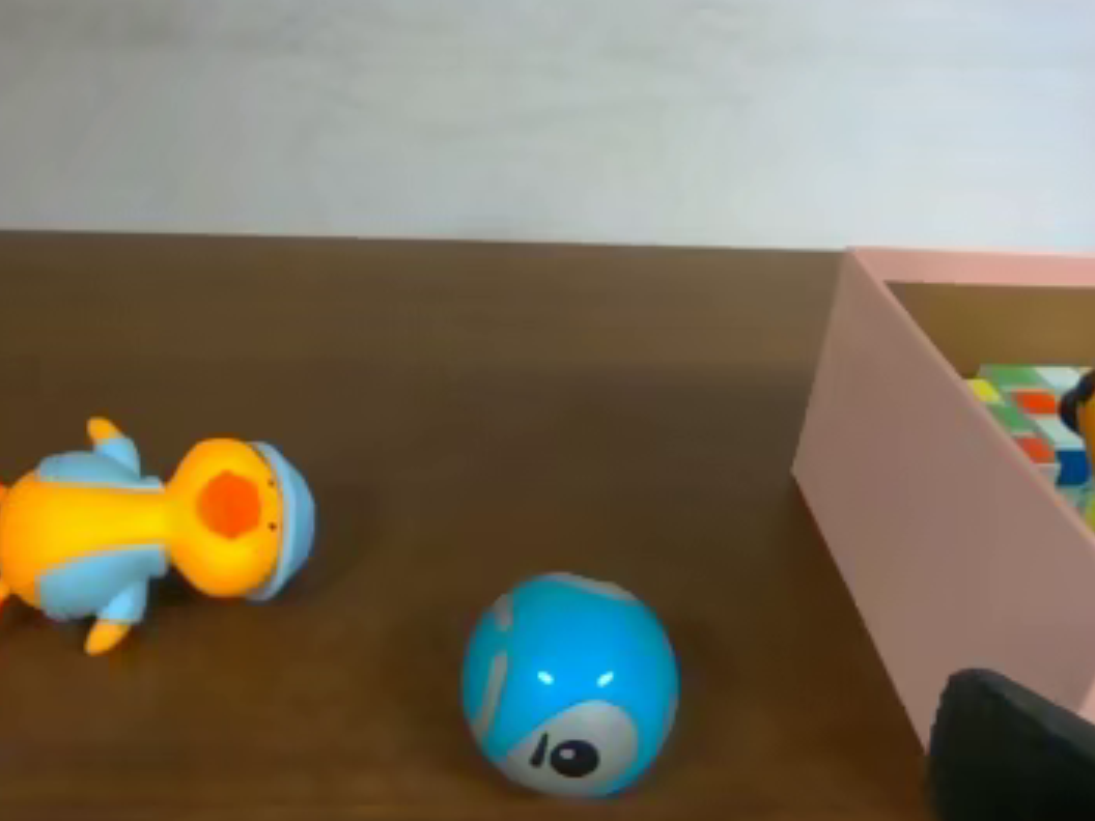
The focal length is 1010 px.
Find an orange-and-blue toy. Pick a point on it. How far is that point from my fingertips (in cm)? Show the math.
Where the fingertips would meet: pixel (451, 730), depth ≈ 9.5 cm
Orange-and-blue toy: pixel (101, 527), depth ≈ 31.2 cm
Ahead = object depth - fingertip depth = 31.2 - 9.5 = 21.7 cm
Right of the fingertips ≈ -11.1 cm
Down from the fingertips ≈ 1.4 cm
Total distance = √(ahead² + right² + down²) = √(21.7² + (-11.1)² + 1.4²) = 24.4 cm
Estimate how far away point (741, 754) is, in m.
0.298
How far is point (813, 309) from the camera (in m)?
0.559
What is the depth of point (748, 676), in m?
0.325
